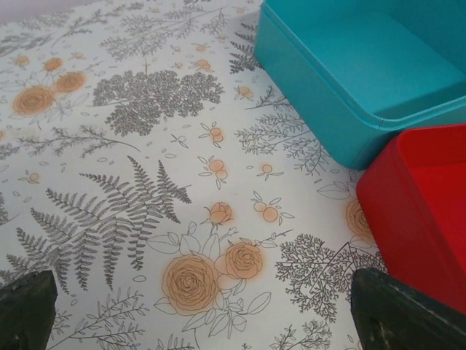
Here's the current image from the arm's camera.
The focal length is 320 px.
Do you need to move left to be aligned with the teal box @ 384,67? Answer yes or no. Answer: No
Sideways adjustment for the shallow red plastic tray @ 431,182, in cm? Roughly is fine. Answer: right by 19
I'm the arm. In my wrist camera, how far is the teal box @ 384,67 above or below where I'm pointing, in cm? Roughly is fine. Answer: up by 3
how far forward along the tool axis is the teal box @ 384,67 relative to the finger tips
Report lengths in cm. Roughly is fine. Just the number. Answer: 28
